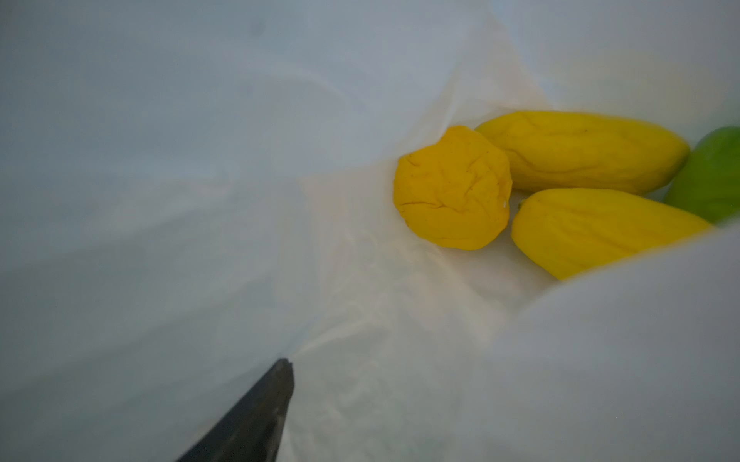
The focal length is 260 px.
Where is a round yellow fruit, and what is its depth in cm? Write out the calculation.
Position in the image: (451, 187)
Endpoints: (407, 224), (508, 161)
Size in the image = √((508 - 407)² + (224 - 161)²) = 119 px
Real size ≈ 7.2 cm
Distance from the camera = focal length × real size / size in the image = 260 × 7.2 / 119 = 15.7 cm
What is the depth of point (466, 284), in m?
0.177
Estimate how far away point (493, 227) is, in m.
0.154
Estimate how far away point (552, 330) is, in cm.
15.3
